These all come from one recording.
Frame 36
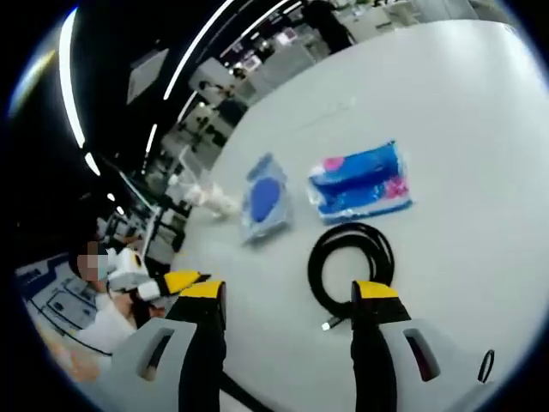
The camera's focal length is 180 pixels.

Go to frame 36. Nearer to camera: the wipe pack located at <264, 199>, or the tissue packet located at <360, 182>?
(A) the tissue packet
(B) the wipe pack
A

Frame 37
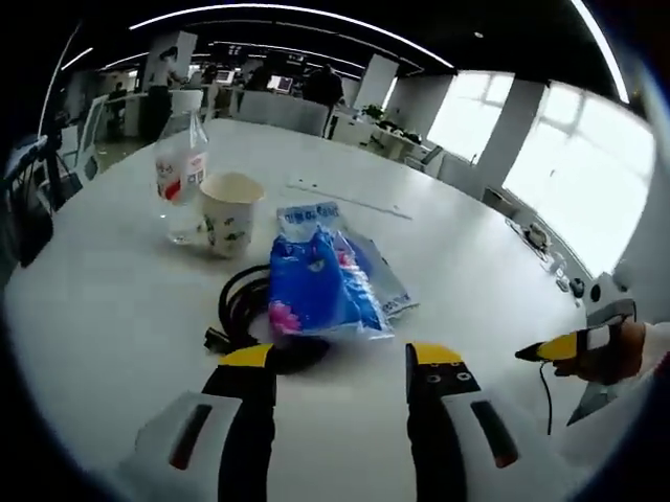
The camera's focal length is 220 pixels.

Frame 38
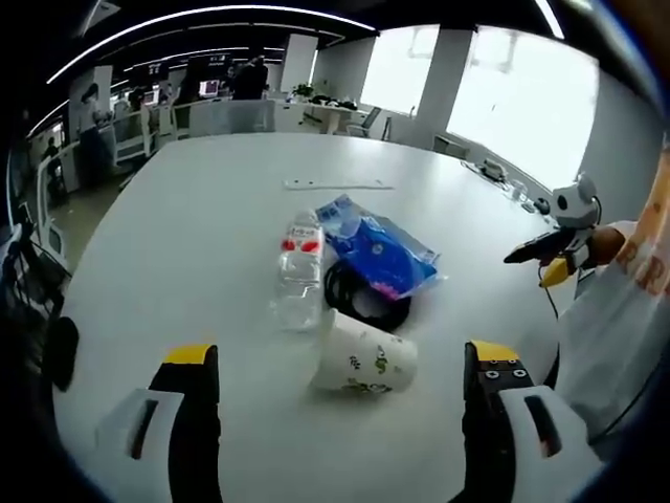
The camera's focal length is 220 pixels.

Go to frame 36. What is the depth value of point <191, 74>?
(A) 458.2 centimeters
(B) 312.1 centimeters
B

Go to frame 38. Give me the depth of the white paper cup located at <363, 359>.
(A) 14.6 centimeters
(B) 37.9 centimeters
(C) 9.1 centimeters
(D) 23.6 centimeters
A

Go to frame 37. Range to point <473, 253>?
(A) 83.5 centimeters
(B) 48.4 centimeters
B

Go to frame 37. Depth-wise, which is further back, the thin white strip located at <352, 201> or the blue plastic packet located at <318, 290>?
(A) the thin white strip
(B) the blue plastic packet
A

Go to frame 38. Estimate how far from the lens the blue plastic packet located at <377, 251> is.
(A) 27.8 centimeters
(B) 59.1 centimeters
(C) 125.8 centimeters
A

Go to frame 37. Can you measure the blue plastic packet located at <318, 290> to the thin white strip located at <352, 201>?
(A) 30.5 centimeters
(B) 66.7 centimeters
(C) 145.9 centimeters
A

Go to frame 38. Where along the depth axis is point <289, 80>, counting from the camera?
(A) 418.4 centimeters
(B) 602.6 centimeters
A

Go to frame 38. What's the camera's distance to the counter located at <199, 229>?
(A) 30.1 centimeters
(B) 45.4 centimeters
A

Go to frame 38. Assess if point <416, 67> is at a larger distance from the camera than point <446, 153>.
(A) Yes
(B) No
A

